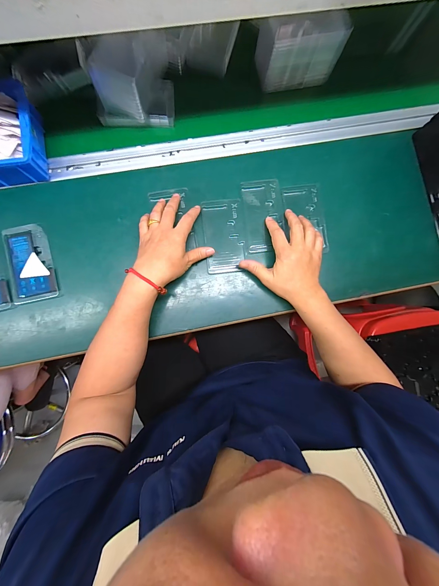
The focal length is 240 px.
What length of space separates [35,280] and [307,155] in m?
0.527

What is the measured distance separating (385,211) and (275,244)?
0.229 metres

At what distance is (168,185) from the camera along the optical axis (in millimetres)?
419

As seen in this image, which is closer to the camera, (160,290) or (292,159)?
(160,290)

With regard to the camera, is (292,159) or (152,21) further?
(292,159)

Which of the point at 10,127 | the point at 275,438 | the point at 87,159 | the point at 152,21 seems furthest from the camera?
the point at 87,159

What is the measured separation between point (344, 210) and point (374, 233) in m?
0.069

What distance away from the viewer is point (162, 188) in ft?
1.369

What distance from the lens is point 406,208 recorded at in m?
0.453

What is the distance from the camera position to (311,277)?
38.7 cm

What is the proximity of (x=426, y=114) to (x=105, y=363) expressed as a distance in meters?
0.679

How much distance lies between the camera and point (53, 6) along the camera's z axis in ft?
0.753

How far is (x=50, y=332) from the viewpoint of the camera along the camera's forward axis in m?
0.396

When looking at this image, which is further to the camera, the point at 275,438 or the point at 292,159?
the point at 292,159

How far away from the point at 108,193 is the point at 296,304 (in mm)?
375

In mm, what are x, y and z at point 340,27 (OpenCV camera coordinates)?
(189, -416, 374)

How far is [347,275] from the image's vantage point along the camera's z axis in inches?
17.57

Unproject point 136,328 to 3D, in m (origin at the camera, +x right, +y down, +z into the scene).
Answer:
(-0.120, 0.051, 0.346)

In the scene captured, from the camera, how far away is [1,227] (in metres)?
0.394

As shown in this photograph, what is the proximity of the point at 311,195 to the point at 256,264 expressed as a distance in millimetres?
171

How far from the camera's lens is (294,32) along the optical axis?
0.382 metres

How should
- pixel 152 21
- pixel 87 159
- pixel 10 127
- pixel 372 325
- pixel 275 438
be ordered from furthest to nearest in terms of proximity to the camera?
pixel 372 325 → pixel 87 159 → pixel 10 127 → pixel 152 21 → pixel 275 438

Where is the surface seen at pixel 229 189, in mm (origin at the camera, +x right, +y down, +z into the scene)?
(18, -183, 424)
